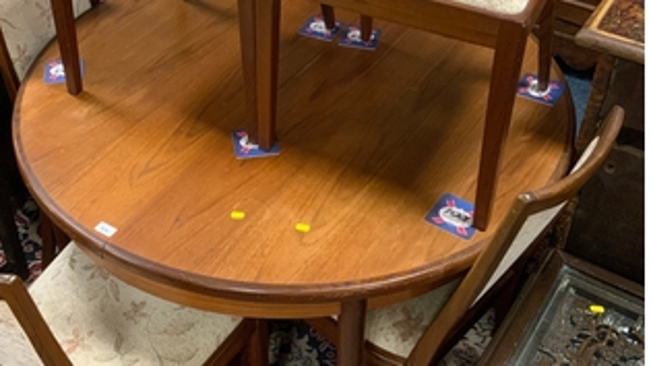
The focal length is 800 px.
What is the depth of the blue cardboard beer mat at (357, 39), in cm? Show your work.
Opposite edges: (339, 36), (378, 42)
Real size ≈ 8.9 cm
Size in pixels = √((378 − 339)² + (42 − 36)²) = 39 px
Depth = focal length × real size ÷ size in pixels = 800 × 8.9 ÷ 39 = 182.6 cm
